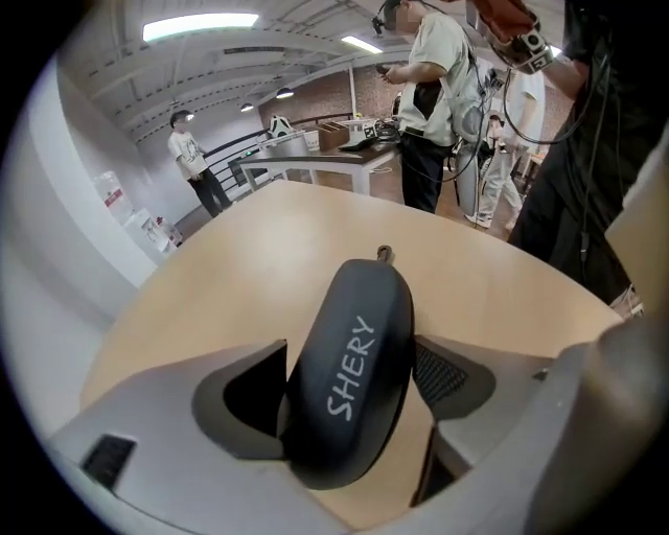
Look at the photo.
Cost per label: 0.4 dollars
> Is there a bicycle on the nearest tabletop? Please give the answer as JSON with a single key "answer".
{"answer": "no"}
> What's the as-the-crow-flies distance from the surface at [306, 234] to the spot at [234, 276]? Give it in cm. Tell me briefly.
Best guess: 14.1 centimeters.
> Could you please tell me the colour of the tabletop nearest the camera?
Light wood tan
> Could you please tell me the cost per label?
0.4 dollars
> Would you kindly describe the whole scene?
A gripper holds an elongated dark case with writing on it above a light wooden table. Behind it is a bright indoor space with several people standing around, a white-legged table with various items on it, and a brick wall. Lights are on across the white ceiling.
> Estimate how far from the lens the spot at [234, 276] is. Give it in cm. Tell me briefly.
Around 23.3 centimeters.
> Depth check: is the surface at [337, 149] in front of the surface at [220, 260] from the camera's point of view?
no
